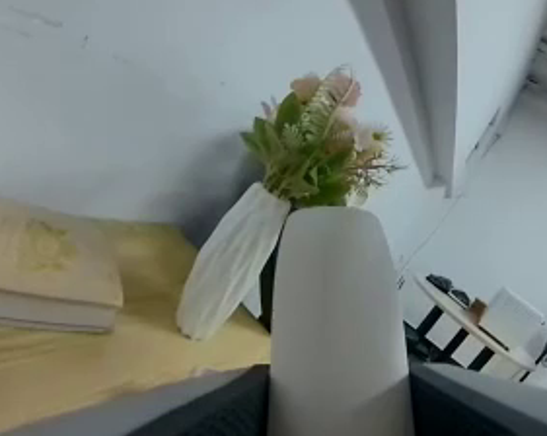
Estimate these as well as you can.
the long telephone handset seen at (337, 419) camera range = 3.0 inches
farther one between the spot at (125, 139) and the spot at (491, 205) = the spot at (491, 205)
camera-to-spot at (518, 312) distance = 45.2 inches
camera-to-spot at (446, 53) distance = 27.1 inches
farther of the spot at (254, 341) and the spot at (195, 135) = the spot at (195, 135)
